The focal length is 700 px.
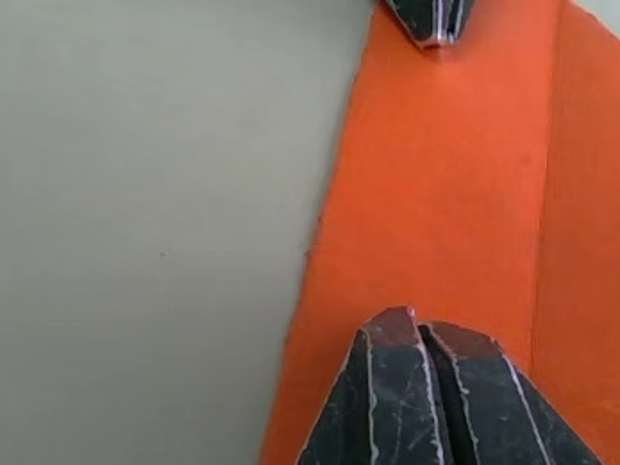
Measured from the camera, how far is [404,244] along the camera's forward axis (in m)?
0.109

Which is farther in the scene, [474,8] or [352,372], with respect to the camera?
[474,8]

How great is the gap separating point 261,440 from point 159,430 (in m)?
0.014

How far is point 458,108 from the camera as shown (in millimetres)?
130

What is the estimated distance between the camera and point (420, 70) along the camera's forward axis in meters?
0.131

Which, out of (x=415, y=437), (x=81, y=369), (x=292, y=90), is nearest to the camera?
(x=415, y=437)

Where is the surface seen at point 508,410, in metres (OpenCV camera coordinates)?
(0.020, 0.018, 0.068)

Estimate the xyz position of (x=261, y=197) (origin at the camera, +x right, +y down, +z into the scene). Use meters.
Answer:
(-0.007, -0.006, 0.115)

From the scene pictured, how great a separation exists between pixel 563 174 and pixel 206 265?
6.7 cm

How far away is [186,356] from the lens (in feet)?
0.328

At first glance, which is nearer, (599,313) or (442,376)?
(442,376)

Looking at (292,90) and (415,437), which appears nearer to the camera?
(415,437)

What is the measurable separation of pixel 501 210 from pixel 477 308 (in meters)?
0.020

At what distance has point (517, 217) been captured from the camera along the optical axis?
0.388 ft

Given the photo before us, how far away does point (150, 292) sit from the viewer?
0.337ft

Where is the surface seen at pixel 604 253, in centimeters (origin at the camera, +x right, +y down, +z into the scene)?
(5.2, 0.4, 12.0)

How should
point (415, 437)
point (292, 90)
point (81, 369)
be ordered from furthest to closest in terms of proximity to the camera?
point (292, 90), point (81, 369), point (415, 437)

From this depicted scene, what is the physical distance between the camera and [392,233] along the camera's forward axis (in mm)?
111

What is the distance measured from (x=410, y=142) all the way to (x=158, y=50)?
45 millimetres

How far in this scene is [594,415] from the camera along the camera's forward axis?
0.108 metres

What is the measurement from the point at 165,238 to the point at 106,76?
1.13 inches

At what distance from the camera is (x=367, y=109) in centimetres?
12.7

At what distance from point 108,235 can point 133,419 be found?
0.027 meters
